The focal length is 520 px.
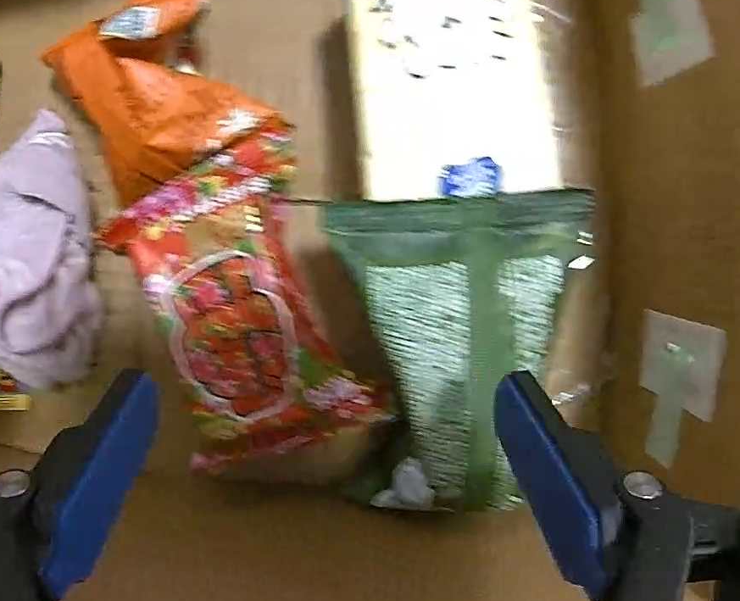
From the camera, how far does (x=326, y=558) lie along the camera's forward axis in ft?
0.540

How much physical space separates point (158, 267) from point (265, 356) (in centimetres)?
4.8

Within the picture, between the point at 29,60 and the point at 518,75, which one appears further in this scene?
the point at 29,60

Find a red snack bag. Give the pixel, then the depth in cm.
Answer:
(242,325), 17.0 cm

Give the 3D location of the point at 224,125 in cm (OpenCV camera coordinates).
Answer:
(-4.8, -5.7, 16.1)

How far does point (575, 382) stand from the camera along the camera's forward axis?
0.203 meters

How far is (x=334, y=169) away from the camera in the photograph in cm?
19.1

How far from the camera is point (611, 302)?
20.1 centimetres

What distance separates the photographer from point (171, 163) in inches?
6.18

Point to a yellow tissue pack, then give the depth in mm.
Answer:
(456, 69), 139 mm

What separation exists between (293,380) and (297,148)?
0.086 meters

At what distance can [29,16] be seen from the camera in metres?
0.177

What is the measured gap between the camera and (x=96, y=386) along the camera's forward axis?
0.641 ft

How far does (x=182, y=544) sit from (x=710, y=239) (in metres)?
0.207

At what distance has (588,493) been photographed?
0.248 feet

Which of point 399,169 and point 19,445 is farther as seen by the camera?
point 19,445

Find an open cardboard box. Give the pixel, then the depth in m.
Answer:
(692,86), 0.140 m

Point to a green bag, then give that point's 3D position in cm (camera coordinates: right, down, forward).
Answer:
[456,331], at (2.4, 0.9, 14.1)

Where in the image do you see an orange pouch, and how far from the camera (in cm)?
[158,104], 15.1 cm

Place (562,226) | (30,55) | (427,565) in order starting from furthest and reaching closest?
(30,55) → (427,565) → (562,226)

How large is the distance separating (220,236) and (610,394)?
16.9 centimetres

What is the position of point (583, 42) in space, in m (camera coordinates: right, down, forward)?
(0.093, -0.105, 0.187)
